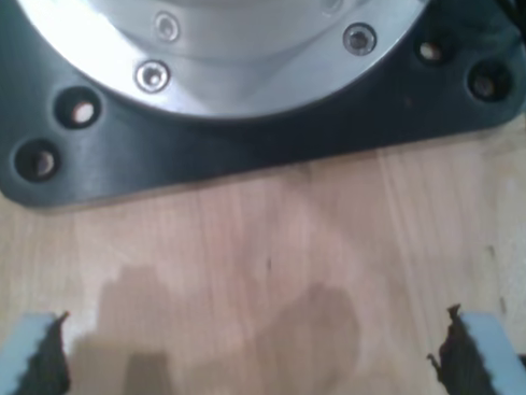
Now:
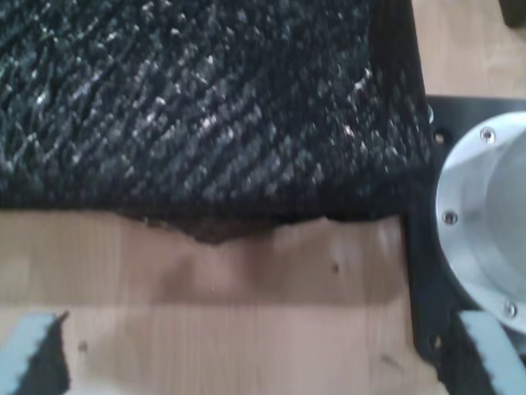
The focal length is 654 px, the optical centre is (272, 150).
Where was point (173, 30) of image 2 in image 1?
out of view
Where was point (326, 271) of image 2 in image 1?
out of view
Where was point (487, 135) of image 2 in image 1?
out of view
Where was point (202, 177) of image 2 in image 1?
out of view
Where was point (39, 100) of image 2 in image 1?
out of view
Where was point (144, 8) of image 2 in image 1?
out of view
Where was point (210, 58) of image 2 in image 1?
out of view
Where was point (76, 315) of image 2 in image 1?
out of view
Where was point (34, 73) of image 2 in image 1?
out of view
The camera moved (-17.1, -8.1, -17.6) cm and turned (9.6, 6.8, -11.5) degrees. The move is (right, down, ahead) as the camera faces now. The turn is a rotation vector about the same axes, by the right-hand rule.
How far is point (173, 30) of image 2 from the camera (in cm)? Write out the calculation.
Same point in image 1: out of view, so can't triangulate
Estimated depth ≈ 27.6 cm
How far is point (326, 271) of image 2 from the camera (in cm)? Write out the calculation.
Same point in image 1: out of view, so can't triangulate
Estimated depth ≈ 34.7 cm
